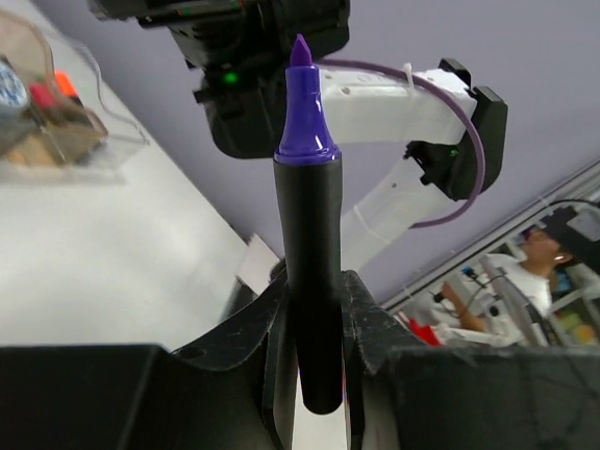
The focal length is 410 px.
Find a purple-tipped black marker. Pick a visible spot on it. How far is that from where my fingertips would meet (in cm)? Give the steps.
Where the fingertips would meet: pixel (320, 275), depth ≈ 14.9 cm
Purple-tipped black marker: pixel (306, 161), depth ≈ 8.8 cm
Ahead = object depth − fingertip depth = 8.8 − 14.9 = -6.1 cm
Right of the fingertips ≈ 0.0 cm
Down from the fingertips ≈ -3.1 cm
Total distance = √(ahead² + right² + down²) = √((-6.1)² + 0.0² + (-3.1)²) = 6.8 cm
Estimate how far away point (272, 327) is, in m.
0.090
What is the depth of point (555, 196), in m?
0.803
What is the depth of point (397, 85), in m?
0.354
